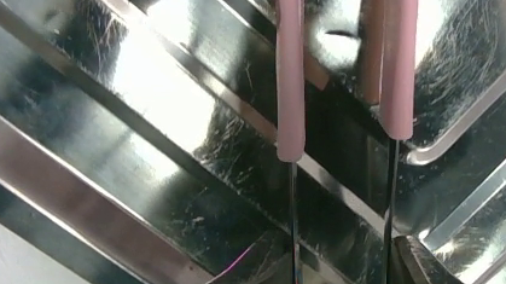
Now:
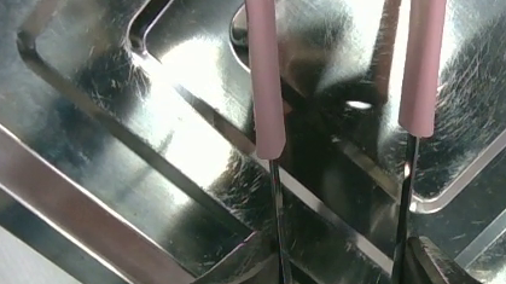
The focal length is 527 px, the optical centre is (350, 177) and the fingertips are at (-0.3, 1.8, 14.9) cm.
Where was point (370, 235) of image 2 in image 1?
[359, 189]
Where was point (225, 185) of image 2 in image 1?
[211, 147]
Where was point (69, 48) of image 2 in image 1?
out of view
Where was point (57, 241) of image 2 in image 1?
[25, 213]
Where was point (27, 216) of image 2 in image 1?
out of view
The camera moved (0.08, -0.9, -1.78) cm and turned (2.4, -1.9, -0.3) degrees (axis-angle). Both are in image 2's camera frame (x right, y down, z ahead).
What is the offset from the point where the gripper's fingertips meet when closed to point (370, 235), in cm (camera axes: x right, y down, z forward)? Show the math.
In image 1: (359, 189)
Lens distortion: small
Without the rotation = (359, 189) rotated by (-2.4, 1.9, 0.3) degrees = (376, 211)
Parallax in y = 211 - 235 = -24 px
Pixels from centre = 211 - 177 = 34 px
Depth = (focal length · move down - pixels from centre · move ahead) / parallax = (527 · (-0.9) - 34 · (-1.78)) / (-24) = (-474.3 - (-60.52)) / (-24) = -413.78 / (-24) = 17.2 cm
Right of the camera = (x - centre x) · depth / focal length = (370 - 350) · 17.2 / 527 = 0.7 cm
Down from the camera = (y - centre y) · depth / focal length = (235 - 177) · 17.2 / 527 = 1.9 cm
From the fingertips = (right, down, depth) - fingertips = (0.7, 1.9, 17.2) - (-0.3, 1.8, 14.9) = (1.0, 0.1, 2.3) cm
If I closed now, would that point be between the fingertips? maybe
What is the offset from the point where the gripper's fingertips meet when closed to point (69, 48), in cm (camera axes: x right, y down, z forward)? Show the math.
In image 1: out of view, so can't triangulate
Estimated depth ≈ 15.5 cm
Right of the camera = (x - centre x) · depth / focal length = (69 - 350) · 15.5 / 527 = -8.3 cm
Down from the camera = (y - centre y) · depth / focal length = (48 - 177) · 15.5 / 527 = -3.8 cm
From the fingertips = (right, down, depth) - fingertips = (-8.3, -3.8, 15.5) - (-0.3, 1.8, 14.9) = (-8.0, -5.6, 0.6) cm
If I closed now, would that point be between the fingertips? no
